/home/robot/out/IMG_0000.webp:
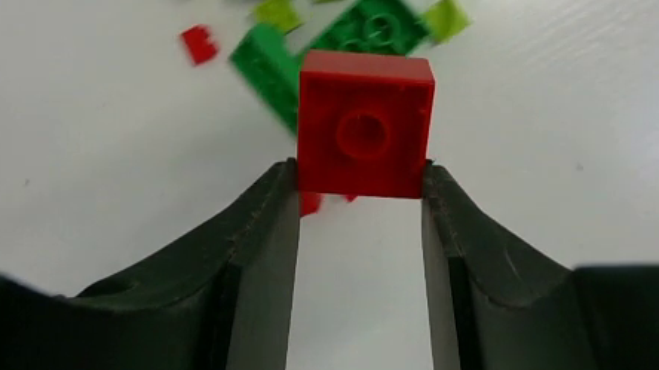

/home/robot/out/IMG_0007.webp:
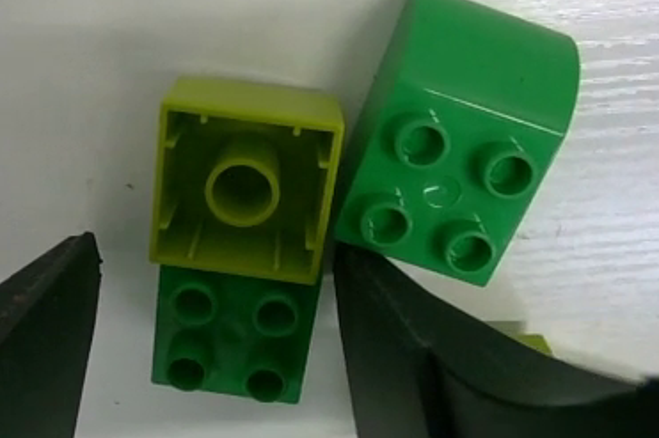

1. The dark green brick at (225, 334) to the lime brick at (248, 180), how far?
roughly 3.2 centimeters
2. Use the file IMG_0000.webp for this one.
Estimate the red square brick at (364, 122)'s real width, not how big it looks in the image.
roughly 3.1 centimeters
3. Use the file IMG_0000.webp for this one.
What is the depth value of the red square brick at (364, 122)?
roughly 13.9 centimeters
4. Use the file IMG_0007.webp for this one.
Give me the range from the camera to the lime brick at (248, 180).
roughly 12.9 centimeters
